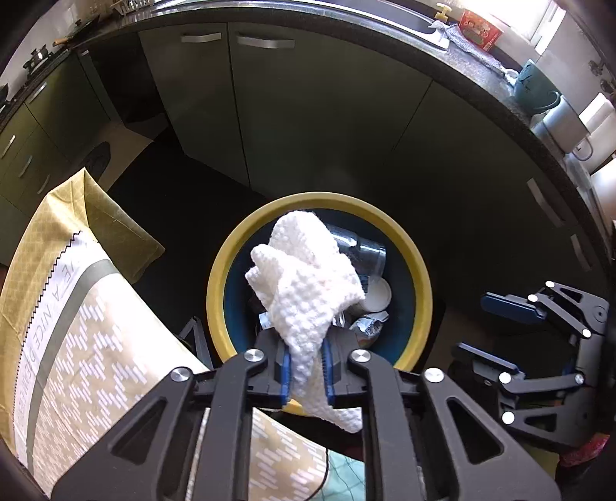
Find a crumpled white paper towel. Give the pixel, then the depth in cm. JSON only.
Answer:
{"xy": [304, 285], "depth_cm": 9.1}

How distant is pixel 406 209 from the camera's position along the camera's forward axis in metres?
0.541

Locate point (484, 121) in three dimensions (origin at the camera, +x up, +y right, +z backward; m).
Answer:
(0.203, 0.278, -0.246)

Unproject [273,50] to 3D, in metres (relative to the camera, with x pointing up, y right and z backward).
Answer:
(0.380, -0.061, -0.322)

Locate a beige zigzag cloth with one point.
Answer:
[96,347]

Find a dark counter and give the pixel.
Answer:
[501,100]

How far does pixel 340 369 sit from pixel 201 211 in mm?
956

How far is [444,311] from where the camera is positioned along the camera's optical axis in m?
0.881

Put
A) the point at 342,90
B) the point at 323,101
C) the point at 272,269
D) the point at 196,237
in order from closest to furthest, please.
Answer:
the point at 272,269, the point at 342,90, the point at 323,101, the point at 196,237

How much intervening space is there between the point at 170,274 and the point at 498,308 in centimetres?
94.8

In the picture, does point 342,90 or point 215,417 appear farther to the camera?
point 342,90

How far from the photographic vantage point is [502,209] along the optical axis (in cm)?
35.4

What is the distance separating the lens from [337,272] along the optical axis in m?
0.098

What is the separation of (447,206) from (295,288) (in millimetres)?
496

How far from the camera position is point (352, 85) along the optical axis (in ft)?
1.087

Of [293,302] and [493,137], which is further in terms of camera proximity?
[493,137]

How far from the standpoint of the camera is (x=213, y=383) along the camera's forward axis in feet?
0.225

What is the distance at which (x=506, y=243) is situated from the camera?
1.355ft

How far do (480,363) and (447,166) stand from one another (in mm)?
378

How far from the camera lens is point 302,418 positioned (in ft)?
2.370
